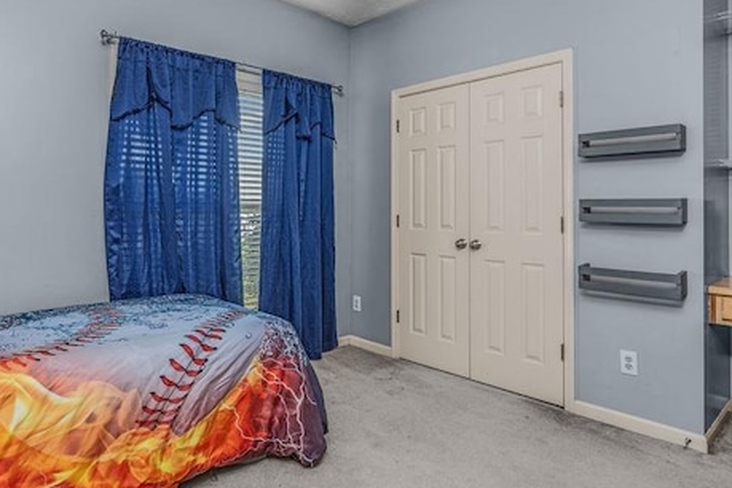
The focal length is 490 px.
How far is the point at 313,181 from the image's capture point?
3794 millimetres

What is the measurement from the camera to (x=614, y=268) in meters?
2.91

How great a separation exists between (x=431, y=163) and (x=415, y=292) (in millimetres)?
980

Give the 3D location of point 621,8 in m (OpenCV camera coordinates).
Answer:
(1.38, -1.29, 2.80)

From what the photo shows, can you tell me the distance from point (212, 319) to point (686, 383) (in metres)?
2.37

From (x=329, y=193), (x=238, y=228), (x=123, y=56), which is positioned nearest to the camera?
(x=123, y=56)

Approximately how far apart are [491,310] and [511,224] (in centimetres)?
59

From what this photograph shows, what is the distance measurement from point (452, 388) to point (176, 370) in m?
1.97

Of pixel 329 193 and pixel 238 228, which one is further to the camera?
pixel 329 193

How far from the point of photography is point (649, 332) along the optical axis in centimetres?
282

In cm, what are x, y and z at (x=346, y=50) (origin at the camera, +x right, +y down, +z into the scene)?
(-17, -167, 416)

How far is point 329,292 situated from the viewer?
4.00 m

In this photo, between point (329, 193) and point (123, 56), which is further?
point (329, 193)

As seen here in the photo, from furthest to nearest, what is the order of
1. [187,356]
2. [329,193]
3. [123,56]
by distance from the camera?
[329,193] > [123,56] > [187,356]

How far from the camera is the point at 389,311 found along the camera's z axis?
158 inches

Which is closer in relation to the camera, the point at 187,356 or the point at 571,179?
the point at 187,356

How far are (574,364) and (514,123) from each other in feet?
4.90

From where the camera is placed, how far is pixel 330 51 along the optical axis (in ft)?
13.1

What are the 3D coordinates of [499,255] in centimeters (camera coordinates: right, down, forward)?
(86, 7, 335)

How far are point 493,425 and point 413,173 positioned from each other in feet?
5.97

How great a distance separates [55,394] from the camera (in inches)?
65.7

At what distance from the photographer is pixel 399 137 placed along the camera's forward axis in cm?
385

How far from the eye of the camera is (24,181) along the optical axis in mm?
2417
